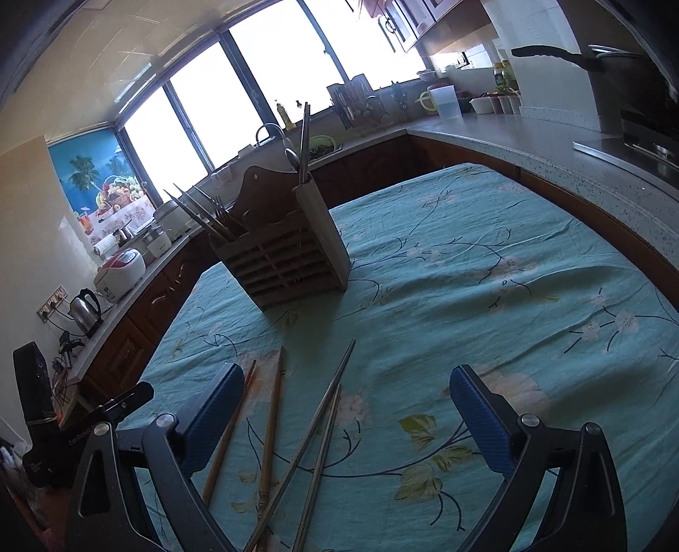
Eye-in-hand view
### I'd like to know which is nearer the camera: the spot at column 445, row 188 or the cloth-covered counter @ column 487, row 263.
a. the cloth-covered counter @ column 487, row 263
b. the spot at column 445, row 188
a.

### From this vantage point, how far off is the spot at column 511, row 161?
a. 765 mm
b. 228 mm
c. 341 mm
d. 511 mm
c.

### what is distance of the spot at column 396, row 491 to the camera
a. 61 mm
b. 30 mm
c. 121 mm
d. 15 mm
c.

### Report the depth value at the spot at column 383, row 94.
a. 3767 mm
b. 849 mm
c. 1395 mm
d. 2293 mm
c.

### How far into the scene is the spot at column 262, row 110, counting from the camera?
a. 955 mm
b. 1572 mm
b.

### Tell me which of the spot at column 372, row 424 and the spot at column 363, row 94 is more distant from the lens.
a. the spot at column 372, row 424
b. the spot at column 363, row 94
b.

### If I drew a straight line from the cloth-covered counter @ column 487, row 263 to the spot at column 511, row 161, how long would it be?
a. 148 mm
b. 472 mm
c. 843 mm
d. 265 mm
d.

